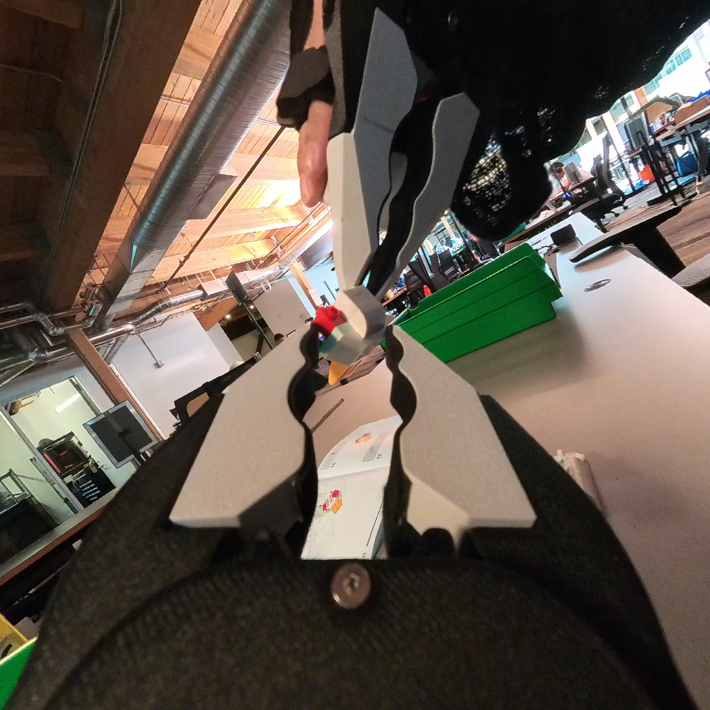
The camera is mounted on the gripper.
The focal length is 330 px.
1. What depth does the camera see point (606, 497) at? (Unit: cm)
From the viewpoint of this photo, point (606, 497) is 18.7 cm away.
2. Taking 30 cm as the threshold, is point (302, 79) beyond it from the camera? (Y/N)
N.
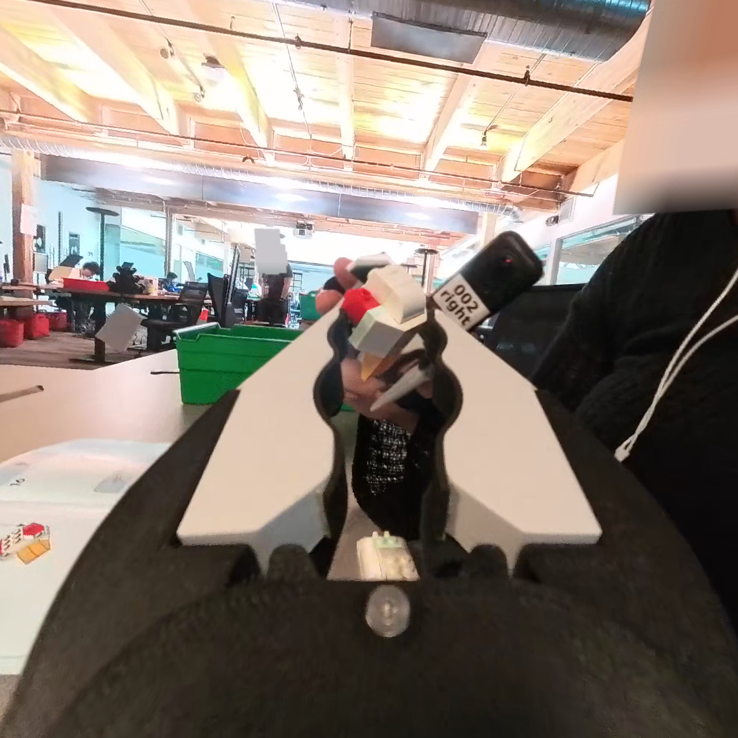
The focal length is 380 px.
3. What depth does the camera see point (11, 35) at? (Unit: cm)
From the viewpoint of this photo, point (11, 35) is 425.7 cm away.
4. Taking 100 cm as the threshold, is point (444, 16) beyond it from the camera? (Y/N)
Y.
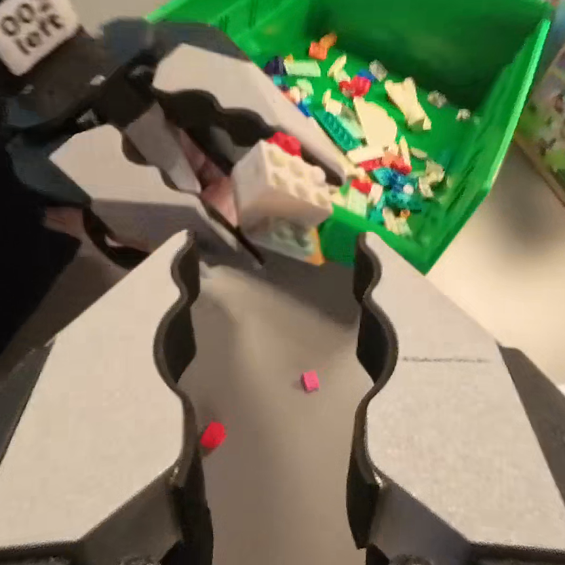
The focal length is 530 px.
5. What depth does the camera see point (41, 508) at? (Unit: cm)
From the viewpoint of this photo, point (41, 508) is 6.7 cm away.
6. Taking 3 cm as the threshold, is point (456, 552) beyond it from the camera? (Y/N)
Y.
